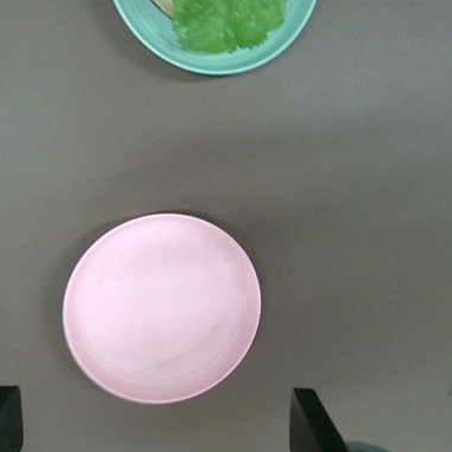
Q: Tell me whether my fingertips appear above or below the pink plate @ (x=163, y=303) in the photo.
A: below
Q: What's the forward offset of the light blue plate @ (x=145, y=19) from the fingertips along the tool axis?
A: 0.267 meters
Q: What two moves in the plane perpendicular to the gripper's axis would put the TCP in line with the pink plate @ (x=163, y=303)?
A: 0.012 meters left, 0.028 meters down
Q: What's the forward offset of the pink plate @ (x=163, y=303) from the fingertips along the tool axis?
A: 0.312 meters
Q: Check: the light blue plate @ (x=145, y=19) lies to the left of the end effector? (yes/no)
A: yes
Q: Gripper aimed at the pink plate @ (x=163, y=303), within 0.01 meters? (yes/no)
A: no
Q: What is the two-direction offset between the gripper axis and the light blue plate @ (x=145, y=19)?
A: 0.025 meters left, 0.241 meters up
